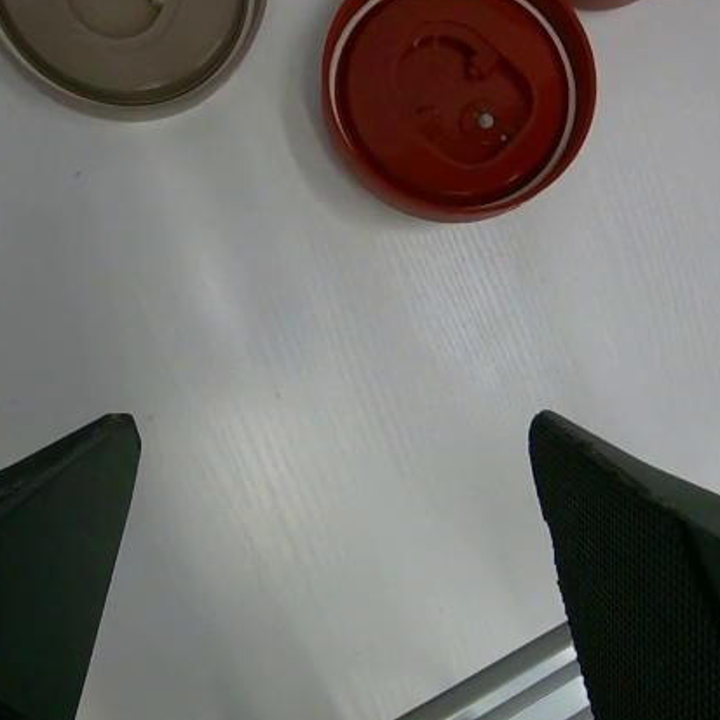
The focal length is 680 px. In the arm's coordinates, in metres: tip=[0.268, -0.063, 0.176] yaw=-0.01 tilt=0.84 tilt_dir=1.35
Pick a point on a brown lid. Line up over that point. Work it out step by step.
Brown lid: at (129, 18)
Where the gripper would land: (249, 368)
Offset right in the picture ≈ -0.048 m
Offset up in the picture ≈ 0.144 m
Picture right, in the arm's axes = (cos(yaw), sin(yaw)) = (cos(-0.01), sin(-0.01)) = (1.000, -0.010)
Picture up, in the arm's axes = (-sin(yaw), cos(yaw)) = (0.010, 1.000)
Move = offset right × picture right + offset up × picture up = -0.048 × (1.000, -0.010) + 0.144 × (0.010, 1.000) = (-0.047, 0.144) m
New position = tip + move = (0.268, -0.063) + (-0.047, 0.144) = (0.221, 0.081) m
Length of the move = √((-0.047)² + 0.144²) = 0.151 m
Lined up to begin with (within 0.02 m)? 0.151 ≥ 0.02, so no
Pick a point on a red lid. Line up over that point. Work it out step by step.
Red lid: at (459, 72)
Where the gripper would land: (249, 368)
Offset right in the picture ≈ 0.092 m
Offset up in the picture ≈ 0.130 m
Picture right, in the arm's axes = (cos(yaw), sin(yaw)) = (cos(-0.01), sin(-0.01)) = (1.000, -0.010)
Picture up, in the arm's axes = (-sin(yaw), cos(yaw)) = (0.010, 1.000)
Move = offset right × picture right + offset up × picture up = 0.092 × (1.000, -0.010) + 0.130 × (0.010, 1.000) = (0.093, 0.129) m
New position = tip + move = (0.268, -0.063) + (0.093, 0.129) = (0.361, 0.066) m
Length of the move = √(0.093² + 0.129²) = 0.159 m
Lined up to begin with (within 0.02 m)? 0.159 ≥ 0.02, so no
